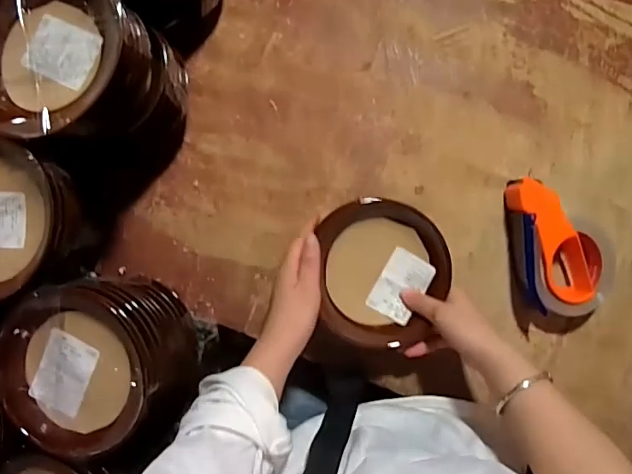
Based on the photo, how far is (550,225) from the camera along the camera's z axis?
0.524 meters

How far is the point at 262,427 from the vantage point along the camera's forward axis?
382 millimetres

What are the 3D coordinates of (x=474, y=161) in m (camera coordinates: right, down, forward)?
(0.182, -0.090, 0.585)

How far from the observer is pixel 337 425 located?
48.4cm

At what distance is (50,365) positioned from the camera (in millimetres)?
408

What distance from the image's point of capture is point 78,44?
390mm

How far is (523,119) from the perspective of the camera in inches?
22.88

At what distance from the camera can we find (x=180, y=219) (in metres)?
0.597

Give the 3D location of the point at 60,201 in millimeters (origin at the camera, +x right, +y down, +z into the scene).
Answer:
(-211, -34, 401)

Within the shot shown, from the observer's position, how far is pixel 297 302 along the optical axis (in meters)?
0.464

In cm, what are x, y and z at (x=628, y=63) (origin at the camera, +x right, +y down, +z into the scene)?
(40.9, -24.1, 58.0)

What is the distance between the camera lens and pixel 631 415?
0.574 metres
